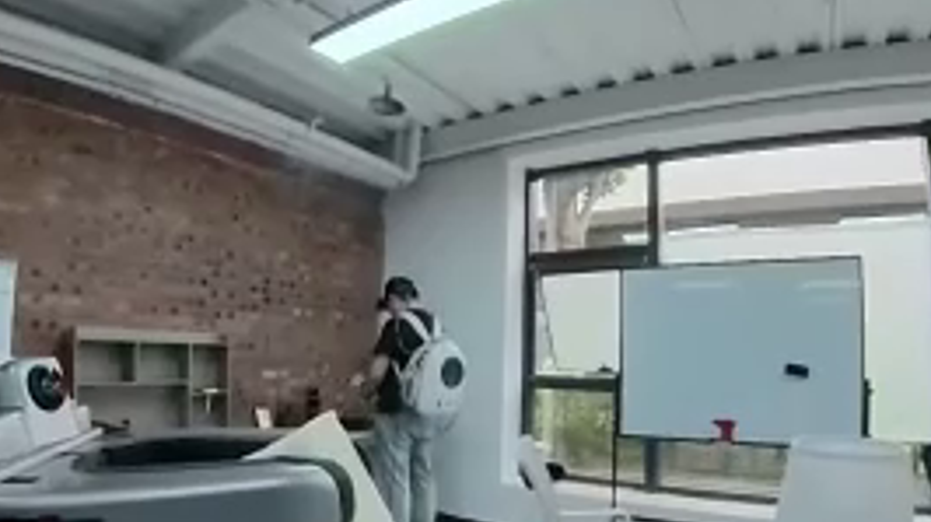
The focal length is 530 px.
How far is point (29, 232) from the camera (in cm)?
201.7
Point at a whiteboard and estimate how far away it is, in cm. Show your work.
Location: (715, 338)
Endpoints: (624, 352), (862, 352)
Apparent size = 862 - 624 = 238 px
True size ≈ 117.7 cm
Distance from the camera = focal length * true size / apparent size = 530 * 117.7 / 238 = 262.1 cm
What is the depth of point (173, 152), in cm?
266.9
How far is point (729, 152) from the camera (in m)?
3.178
